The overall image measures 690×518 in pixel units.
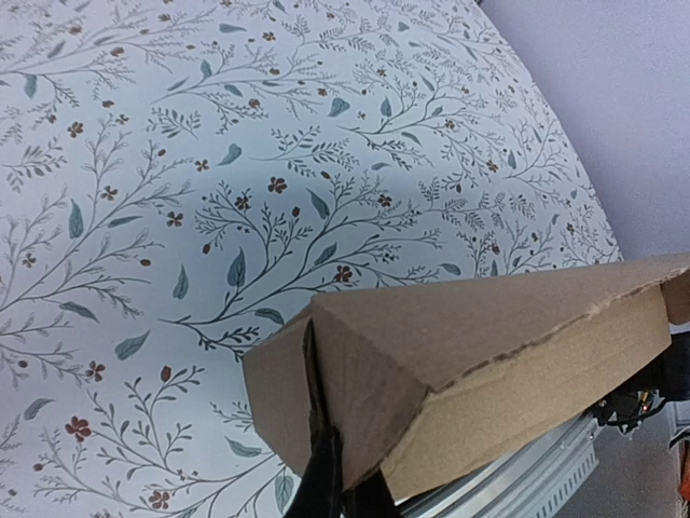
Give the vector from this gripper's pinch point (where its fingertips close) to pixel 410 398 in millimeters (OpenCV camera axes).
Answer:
(11, -30, -38)

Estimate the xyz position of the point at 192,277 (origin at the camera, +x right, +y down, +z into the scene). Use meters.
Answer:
(-0.113, 0.018, 0.264)

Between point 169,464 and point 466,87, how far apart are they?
55.5 cm

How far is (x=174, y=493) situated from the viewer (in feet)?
0.68

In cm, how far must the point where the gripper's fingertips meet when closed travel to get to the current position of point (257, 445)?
18.4

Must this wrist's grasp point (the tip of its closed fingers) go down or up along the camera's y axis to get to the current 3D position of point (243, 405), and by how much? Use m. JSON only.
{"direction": "down", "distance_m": 0.059}

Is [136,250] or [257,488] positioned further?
[136,250]

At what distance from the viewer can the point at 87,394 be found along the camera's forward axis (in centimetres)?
20.8

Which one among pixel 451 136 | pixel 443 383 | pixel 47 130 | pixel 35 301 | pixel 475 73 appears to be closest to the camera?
pixel 443 383

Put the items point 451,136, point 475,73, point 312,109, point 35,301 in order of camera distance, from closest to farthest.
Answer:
point 35,301 < point 312,109 < point 451,136 < point 475,73

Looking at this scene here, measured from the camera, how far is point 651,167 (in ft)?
1.53

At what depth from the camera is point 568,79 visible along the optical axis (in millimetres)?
561

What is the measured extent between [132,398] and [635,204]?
0.76 meters

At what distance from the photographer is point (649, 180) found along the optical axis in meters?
0.48

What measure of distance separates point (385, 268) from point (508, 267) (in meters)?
0.16

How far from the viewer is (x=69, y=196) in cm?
24.3

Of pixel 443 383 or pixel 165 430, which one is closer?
pixel 443 383

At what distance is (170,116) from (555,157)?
21.45 inches

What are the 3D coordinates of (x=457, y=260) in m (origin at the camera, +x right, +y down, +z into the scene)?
(0.118, 0.007, 0.361)

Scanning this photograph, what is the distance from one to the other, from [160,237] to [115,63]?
204 mm

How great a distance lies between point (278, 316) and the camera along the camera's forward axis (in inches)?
11.01

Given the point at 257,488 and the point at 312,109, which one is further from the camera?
the point at 312,109

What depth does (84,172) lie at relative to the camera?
25.3 cm

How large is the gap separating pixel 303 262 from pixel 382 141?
16.3 cm

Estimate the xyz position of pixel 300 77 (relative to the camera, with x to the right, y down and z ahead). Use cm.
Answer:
(-4.4, -19.0, 36.5)

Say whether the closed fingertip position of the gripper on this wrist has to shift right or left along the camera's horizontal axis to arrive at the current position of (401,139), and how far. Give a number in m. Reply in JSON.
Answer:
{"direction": "right", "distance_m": 0.066}

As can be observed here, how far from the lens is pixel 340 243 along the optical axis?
319 mm
